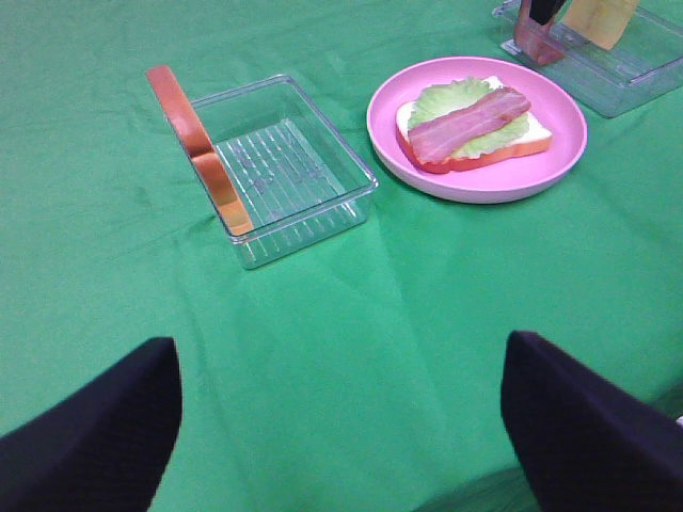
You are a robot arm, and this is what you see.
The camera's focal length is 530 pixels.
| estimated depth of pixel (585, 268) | 435 mm. |
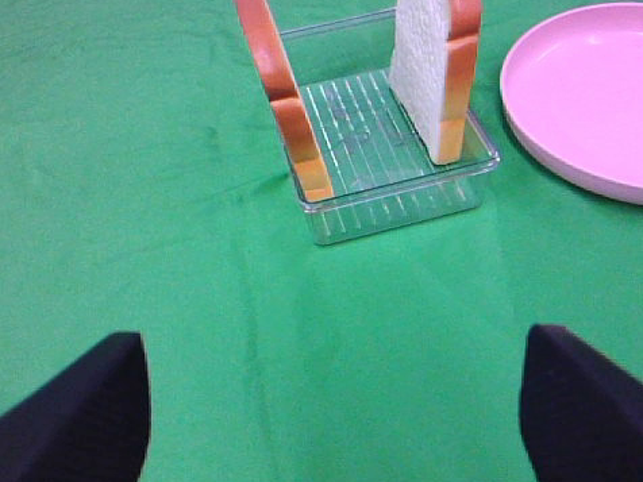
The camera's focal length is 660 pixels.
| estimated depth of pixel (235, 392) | 391 mm. |
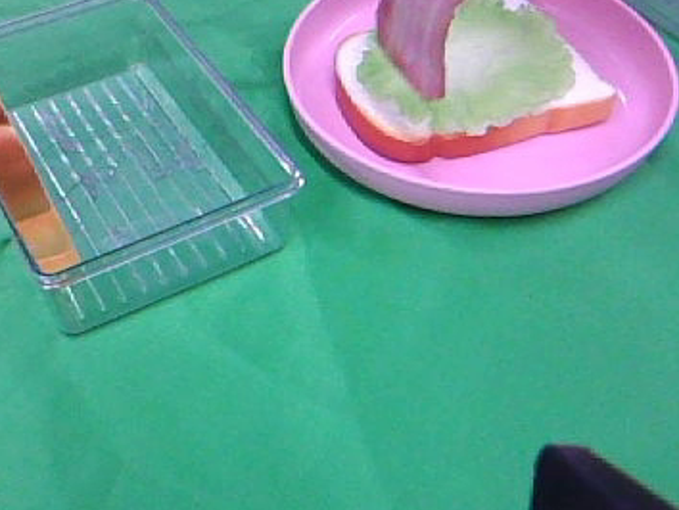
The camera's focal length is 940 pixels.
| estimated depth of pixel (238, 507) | 380 mm. |
